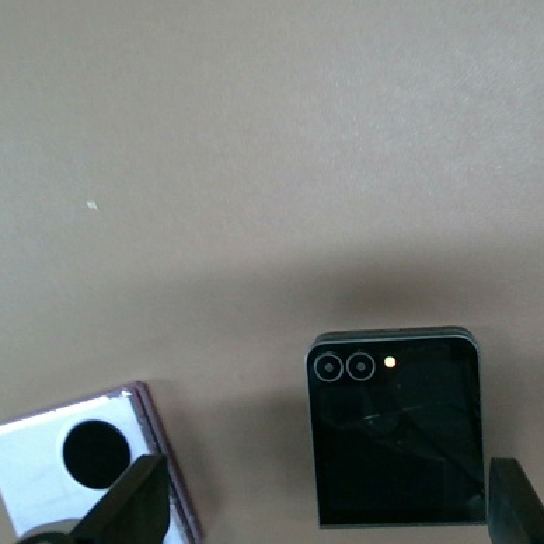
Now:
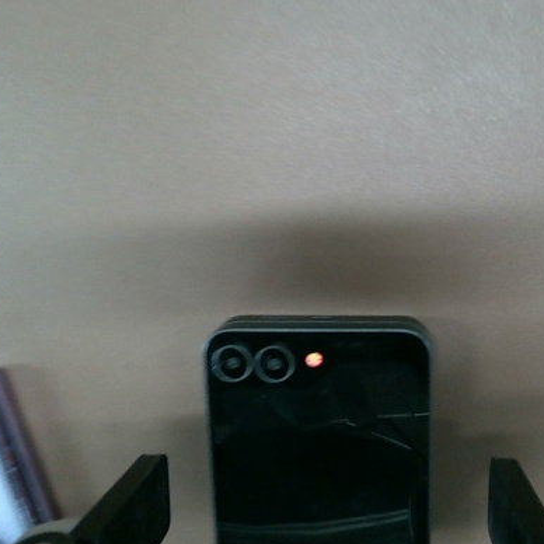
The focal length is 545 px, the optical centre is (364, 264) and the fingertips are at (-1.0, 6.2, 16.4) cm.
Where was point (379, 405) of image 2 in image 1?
[439, 395]
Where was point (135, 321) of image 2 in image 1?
[246, 340]
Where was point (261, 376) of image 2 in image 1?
[352, 376]
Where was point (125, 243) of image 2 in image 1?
[237, 280]
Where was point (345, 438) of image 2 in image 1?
[416, 421]
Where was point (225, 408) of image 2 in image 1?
[321, 403]
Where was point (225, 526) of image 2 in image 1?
[324, 496]
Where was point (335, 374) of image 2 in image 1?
[406, 372]
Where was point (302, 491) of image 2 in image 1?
[384, 465]
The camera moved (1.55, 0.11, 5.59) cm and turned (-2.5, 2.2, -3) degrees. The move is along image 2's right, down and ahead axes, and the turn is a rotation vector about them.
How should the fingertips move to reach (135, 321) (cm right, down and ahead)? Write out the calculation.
Match in image 1: (246, 340)
Lens distortion: small
With the camera's turn undone = (246, 340) rotated by (2.5, -2.2, 3) degrees = (221, 310)
Disparity in x = 221 - 135 = 86 px
Pixels from centre = 221 - 364 = -143 px
Depth = (focal length * move right - pixels from centre * move ahead) / disparity = (545 * 1.55 - (-143) * 5.59) / 86 = (844.75 - (-799.37)) / 86 = 1644.12 / 86 = 19.1 cm
Right of the camera = (x - centre x) * depth / focal length = (135 - 364) * 19.1 / 545 = -8.0 cm
Down from the camera = (y - centre y) * depth / focal length = (321 - 264) * 19.1 / 545 = 2.0 cm
From the fingertips = (right, down, depth) - fingertips = (-8.0, 2.0, 19.1) - (-1.0, 6.2, 16.4) = (-7.0, -4.2, 2.7) cm
If I closed now, would that point be between the fingertips? no
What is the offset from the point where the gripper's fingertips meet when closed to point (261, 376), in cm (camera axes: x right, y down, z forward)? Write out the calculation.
Match in image 1: (352, 376)
Lens distortion: small
With the camera's turn undone = (352, 376) rotated by (2.5, -2.2, 3) degrees = (326, 350)
Disparity in x = 326 - 261 = 65 px
Pixels from centre = 326 - 364 = -38 px
Depth = (focal length * move right - pixels from centre * move ahead) / disparity = (545 * 1.55 - (-38) * 5.59) / 65 = (844.75 - (-212.42)) / 65 = 1057.17 / 65 = 16.3 cm
Right of the camera = (x - centre x) * depth / focal length = (261 - 364) * 16.3 / 545 = -3.1 cm
Down from the camera = (y - centre y) * depth / focal length = (376 - 264) * 16.3 / 545 = 3.3 cm
From the fingertips = (right, down, depth) - fingertips = (-3.1, 3.3, 16.3) - (-1.0, 6.2, 16.4) = (-2.1, -2.9, -0.1) cm
If I closed now, would that point be between the fingertips? no
